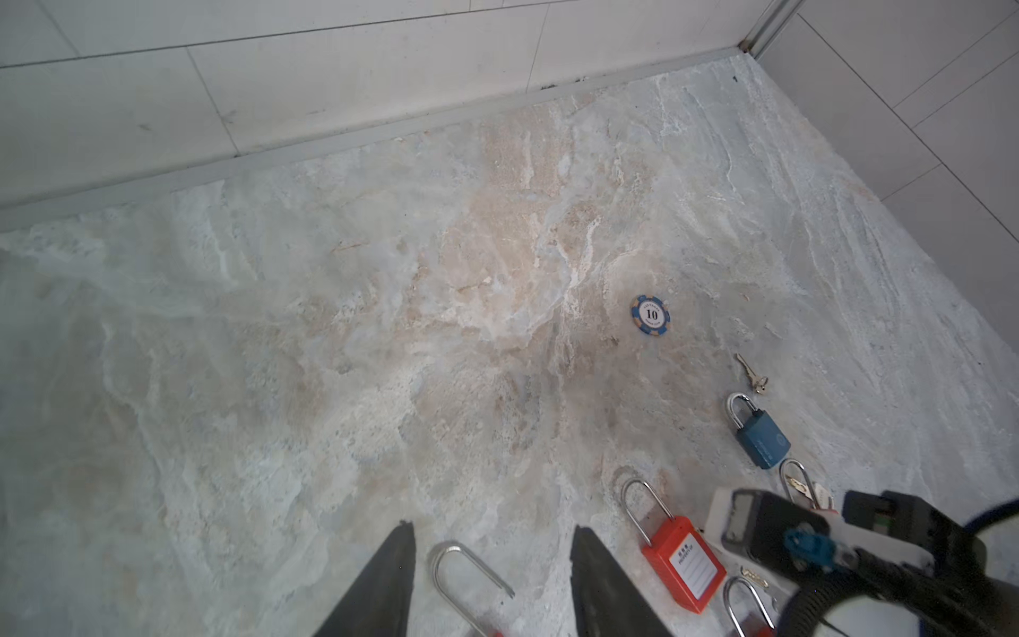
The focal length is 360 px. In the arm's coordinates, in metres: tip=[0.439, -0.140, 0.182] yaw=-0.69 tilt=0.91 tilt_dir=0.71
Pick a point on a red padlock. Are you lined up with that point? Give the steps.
Red padlock: at (688, 567)
Spot straight below the gripper: (436, 525)
Gap right in the image ≈ 0.181 m
Gap up in the image ≈ -0.028 m
Image right, in the arm's axes = (cos(yaw), sin(yaw)) = (cos(-0.69), sin(-0.69)) = (0.771, -0.637)
Image up, in the arm's axes = (-sin(yaw), cos(yaw)) = (0.637, 0.771)
Move = gap right * image right + gap up * image up = 0.181 * (0.771, -0.637) + (-0.028) * (0.637, 0.771) = (0.122, -0.137) m
Goal = tip + move = (0.439, -0.140) + (0.122, -0.137) = (0.561, -0.277) m
Length of the move = sqrt(0.122^2 + (-0.137)^2) = 0.183 m
Lined up (within 0.02 m)? 0.183 >= 0.02, so no
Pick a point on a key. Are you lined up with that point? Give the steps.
Key: at (759, 381)
Spot straight below the gripper: (436, 525)
Gap right in the image ≈ 0.308 m
Gap up in the image ≈ 0.114 m
Image right, in the arm's axes = (cos(yaw), sin(yaw)) = (cos(-0.69), sin(-0.69)) = (0.771, -0.637)
Image up, in the arm's axes = (-sin(yaw), cos(yaw)) = (0.637, 0.771)
Move = gap right * image right + gap up * image up = 0.308 * (0.771, -0.637) + 0.114 * (0.637, 0.771) = (0.310, -0.108) m
Goal = tip + move = (0.439, -0.140) + (0.310, -0.108) = (0.749, -0.248) m
Length of the move = sqrt(0.310^2 + (-0.108)^2) = 0.328 m
Lined up (within 0.02 m)? 0.328 >= 0.02, so no
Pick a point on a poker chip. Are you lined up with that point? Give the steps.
Poker chip: at (649, 312)
Spot straight below the gripper: (436, 525)
Gap right in the image ≈ 0.198 m
Gap up in the image ≈ 0.172 m
Image right, in the arm's axes = (cos(yaw), sin(yaw)) = (cos(-0.69), sin(-0.69)) = (0.771, -0.637)
Image up, in the arm's axes = (-sin(yaw), cos(yaw)) = (0.637, 0.771)
Move = gap right * image right + gap up * image up = 0.198 * (0.771, -0.637) + 0.172 * (0.637, 0.771) = (0.262, 0.006) m
Goal = tip + move = (0.439, -0.140) + (0.262, 0.006) = (0.701, -0.134) m
Length of the move = sqrt(0.262^2 + 0.006^2) = 0.262 m
Lined up (within 0.02 m)? 0.262 >= 0.02, so no
